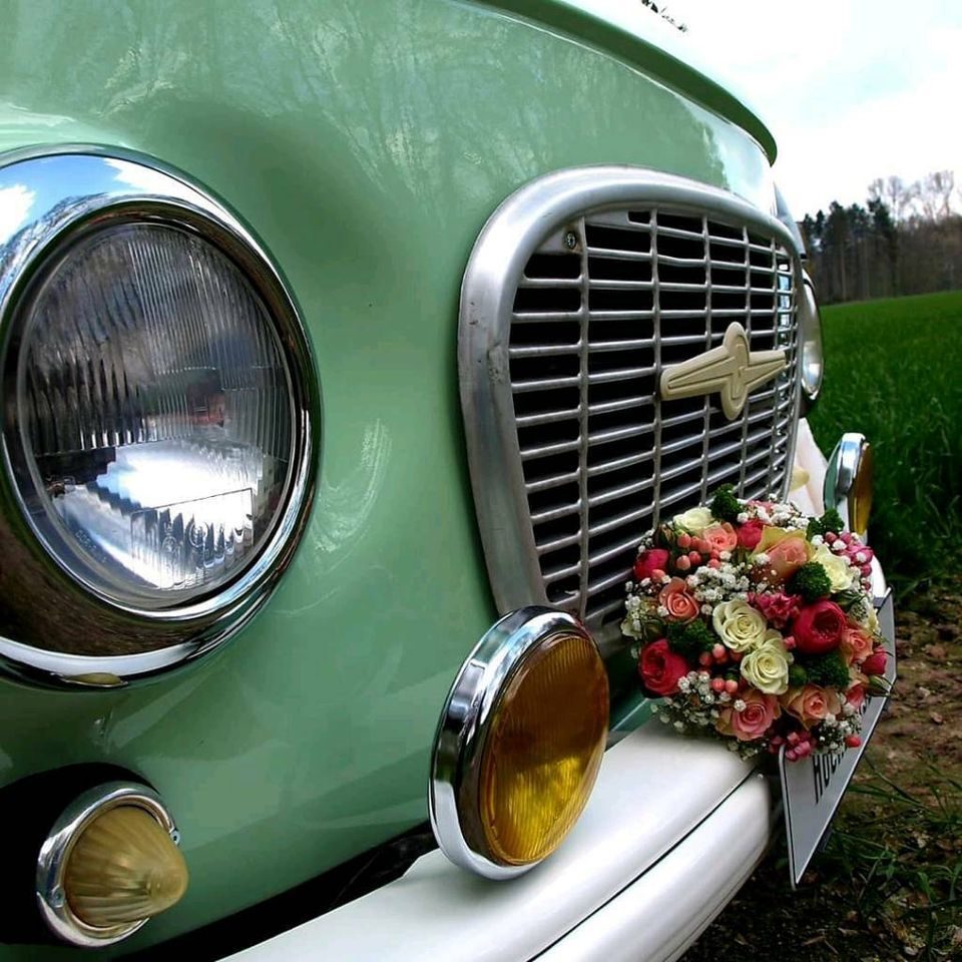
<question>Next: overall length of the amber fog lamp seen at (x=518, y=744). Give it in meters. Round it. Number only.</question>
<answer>0.15</answer>
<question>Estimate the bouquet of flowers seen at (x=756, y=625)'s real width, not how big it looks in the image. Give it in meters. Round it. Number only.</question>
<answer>0.19</answer>
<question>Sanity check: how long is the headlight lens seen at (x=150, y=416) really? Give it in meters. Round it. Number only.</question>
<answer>0.19</answer>
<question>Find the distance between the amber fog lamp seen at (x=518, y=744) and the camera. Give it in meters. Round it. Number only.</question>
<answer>0.85</answer>
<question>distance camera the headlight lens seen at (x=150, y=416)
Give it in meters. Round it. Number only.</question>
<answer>0.79</answer>
